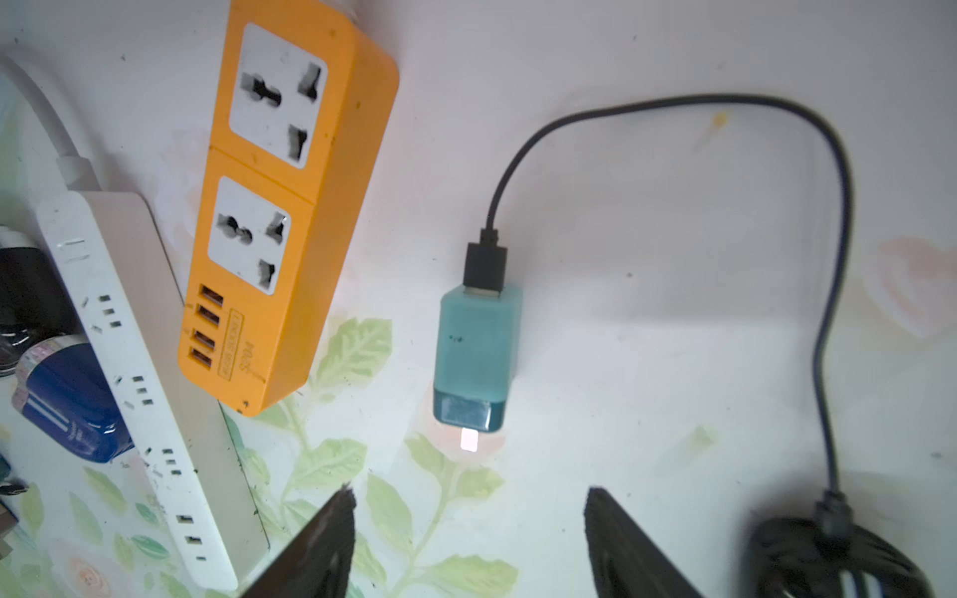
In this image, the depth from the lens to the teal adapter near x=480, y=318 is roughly 11.8 centimeters.
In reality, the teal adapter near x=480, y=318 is 2.9 centimeters wide.
